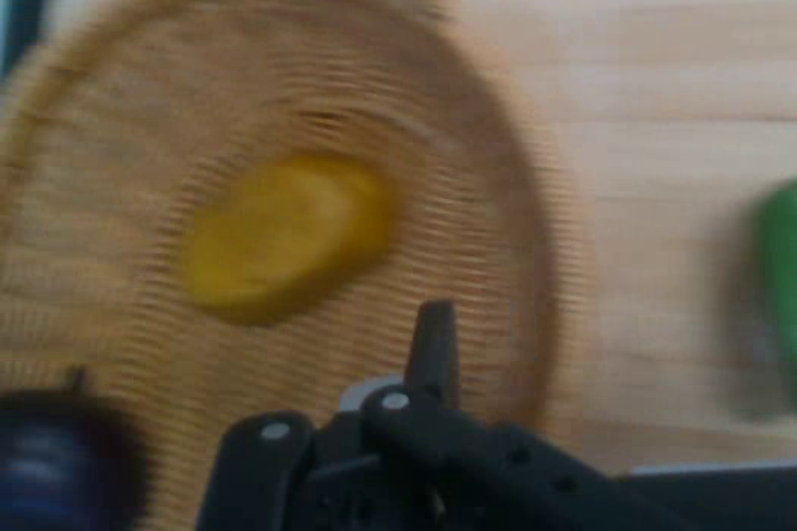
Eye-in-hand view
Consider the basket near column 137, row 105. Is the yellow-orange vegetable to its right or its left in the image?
right

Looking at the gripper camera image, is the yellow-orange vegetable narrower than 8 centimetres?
yes

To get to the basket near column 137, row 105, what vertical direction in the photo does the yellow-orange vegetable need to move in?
up

